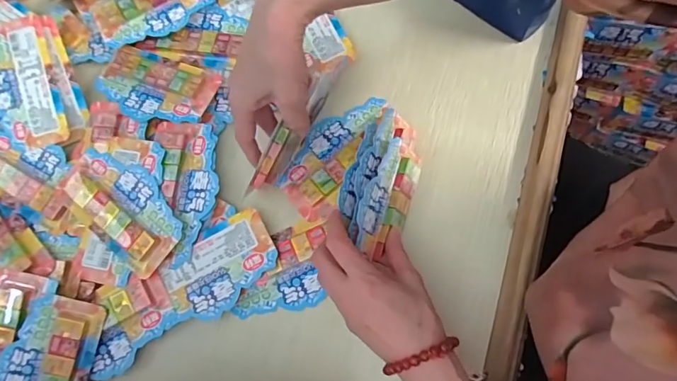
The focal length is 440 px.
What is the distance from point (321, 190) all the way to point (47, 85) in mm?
322

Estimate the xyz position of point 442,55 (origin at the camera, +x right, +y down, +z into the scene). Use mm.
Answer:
(113, -146, 471)

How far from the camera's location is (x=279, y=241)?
0.437 m

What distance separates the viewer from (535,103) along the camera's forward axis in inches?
17.90

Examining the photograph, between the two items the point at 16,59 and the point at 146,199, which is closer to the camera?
the point at 146,199

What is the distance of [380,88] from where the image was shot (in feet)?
1.546

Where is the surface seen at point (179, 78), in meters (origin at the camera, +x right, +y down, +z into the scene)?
(-0.169, -0.119, 0.464)

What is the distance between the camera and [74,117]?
0.482m

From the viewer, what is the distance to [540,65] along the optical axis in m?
0.464

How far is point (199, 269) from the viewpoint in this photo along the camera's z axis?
422 millimetres

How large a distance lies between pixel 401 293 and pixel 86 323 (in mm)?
292

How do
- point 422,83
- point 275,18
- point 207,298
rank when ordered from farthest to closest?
point 422,83
point 207,298
point 275,18

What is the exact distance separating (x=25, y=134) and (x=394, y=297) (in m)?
0.431

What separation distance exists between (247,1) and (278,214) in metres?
0.252

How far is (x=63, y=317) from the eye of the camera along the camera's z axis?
0.398 meters

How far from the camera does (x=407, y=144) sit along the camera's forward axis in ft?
1.399

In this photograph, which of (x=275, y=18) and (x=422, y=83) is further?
(x=422, y=83)

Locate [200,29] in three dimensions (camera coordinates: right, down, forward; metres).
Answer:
(-0.157, -0.183, 0.496)

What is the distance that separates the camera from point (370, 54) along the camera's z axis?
0.473 metres

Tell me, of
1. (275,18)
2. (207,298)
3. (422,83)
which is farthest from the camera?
(422,83)

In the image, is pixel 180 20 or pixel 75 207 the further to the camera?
pixel 180 20

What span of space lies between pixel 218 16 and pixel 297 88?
0.231 metres

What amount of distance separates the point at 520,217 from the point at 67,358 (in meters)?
0.435
